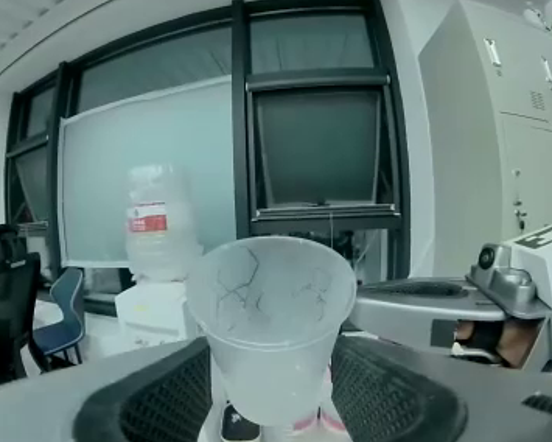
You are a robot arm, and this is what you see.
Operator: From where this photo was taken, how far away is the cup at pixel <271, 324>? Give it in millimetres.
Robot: ~106 mm
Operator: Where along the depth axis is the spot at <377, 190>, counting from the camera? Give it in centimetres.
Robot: ~145.9 cm
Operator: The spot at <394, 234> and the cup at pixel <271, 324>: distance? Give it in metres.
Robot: ~1.428 m
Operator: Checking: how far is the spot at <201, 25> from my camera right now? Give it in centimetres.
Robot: ~140.0 cm
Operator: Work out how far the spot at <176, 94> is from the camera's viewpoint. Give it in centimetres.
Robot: ~142.6 cm
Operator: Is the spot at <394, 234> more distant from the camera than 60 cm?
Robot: Yes
